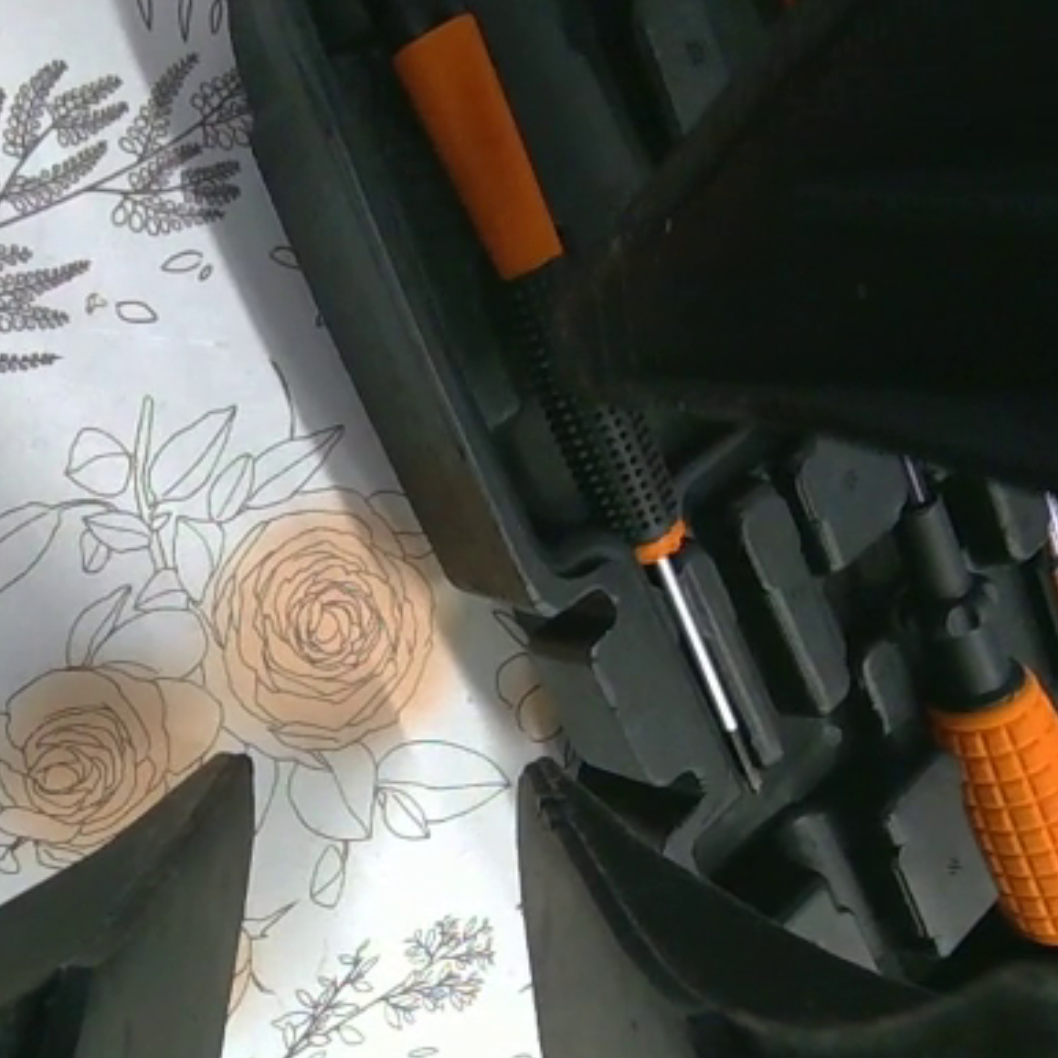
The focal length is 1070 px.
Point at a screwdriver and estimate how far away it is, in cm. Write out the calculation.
Location: (1031, 796)
Opposite edges: (932, 728), (1039, 686)
Span in pixels = sqrt((1039 - 932)^2 + (728 - 686)^2) = 115 px
Actual span: about 2.1 cm
Distance from the camera = focal length * actual span / span in pixels = 1070 * 2.1 / 115 = 19.5 cm
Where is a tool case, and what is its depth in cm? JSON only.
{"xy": [853, 851], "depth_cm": 19.8}
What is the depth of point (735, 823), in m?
0.194
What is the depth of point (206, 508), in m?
0.156
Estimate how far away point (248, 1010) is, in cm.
16.6
